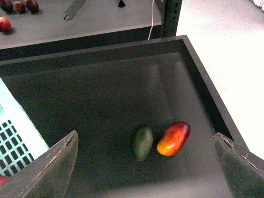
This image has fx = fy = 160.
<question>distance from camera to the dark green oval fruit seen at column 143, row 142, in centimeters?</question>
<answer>43.6 cm</answer>
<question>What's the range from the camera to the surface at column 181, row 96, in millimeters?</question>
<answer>594 mm</answer>
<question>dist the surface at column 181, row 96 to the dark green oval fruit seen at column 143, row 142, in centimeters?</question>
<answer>25.2 cm</answer>
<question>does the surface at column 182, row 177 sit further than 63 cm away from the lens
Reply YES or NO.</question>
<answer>NO</answer>
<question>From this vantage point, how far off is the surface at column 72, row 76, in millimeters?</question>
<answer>691 mm</answer>
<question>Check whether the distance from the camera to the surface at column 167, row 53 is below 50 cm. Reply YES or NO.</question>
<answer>NO</answer>
